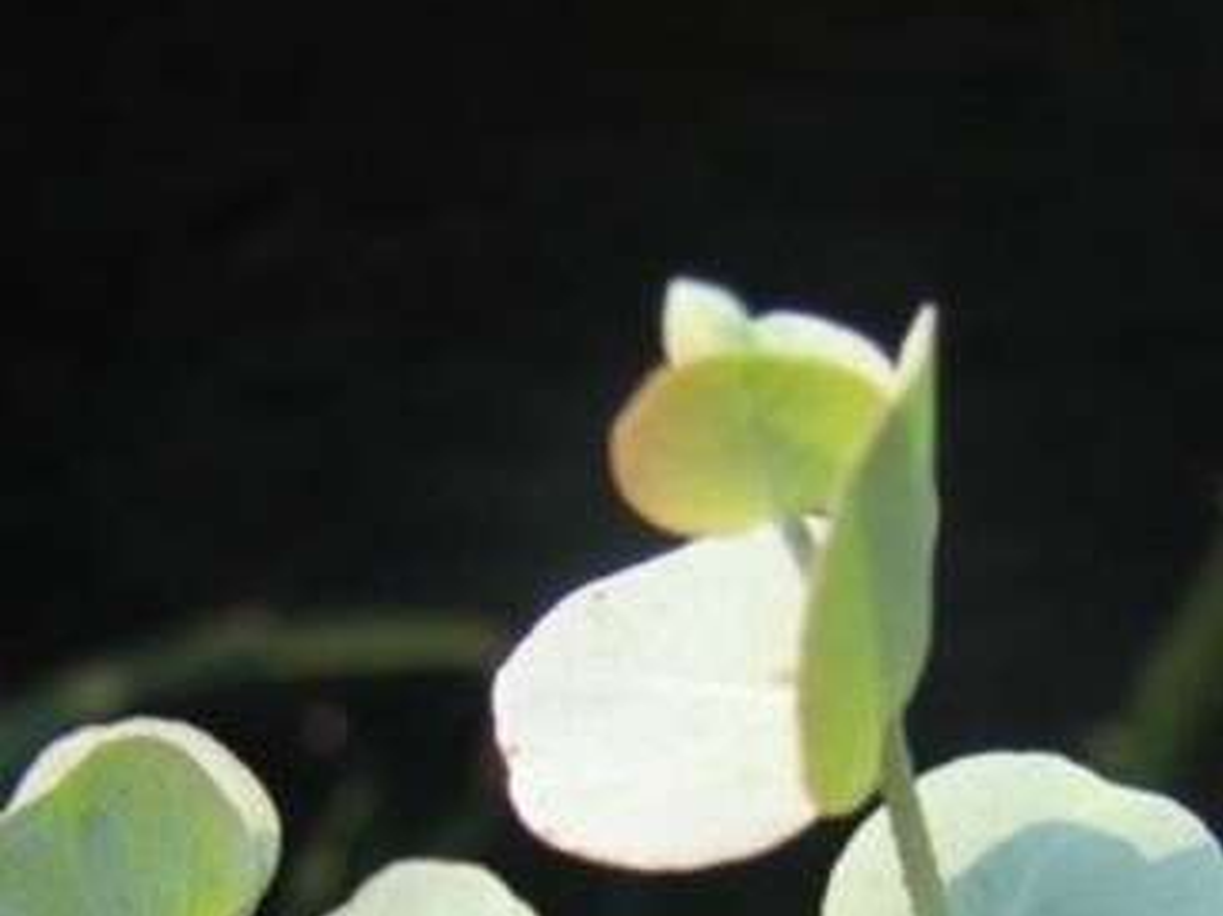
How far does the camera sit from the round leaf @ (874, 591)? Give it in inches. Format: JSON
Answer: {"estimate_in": 20.0}
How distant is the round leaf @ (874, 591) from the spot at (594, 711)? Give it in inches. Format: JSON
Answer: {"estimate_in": 1.9}
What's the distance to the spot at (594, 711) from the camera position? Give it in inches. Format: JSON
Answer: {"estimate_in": 21.5}
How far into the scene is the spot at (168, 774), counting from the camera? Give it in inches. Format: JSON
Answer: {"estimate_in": 22.0}
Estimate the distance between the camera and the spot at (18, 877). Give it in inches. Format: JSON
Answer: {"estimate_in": 21.9}
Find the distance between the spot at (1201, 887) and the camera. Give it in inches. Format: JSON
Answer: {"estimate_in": 22.6}
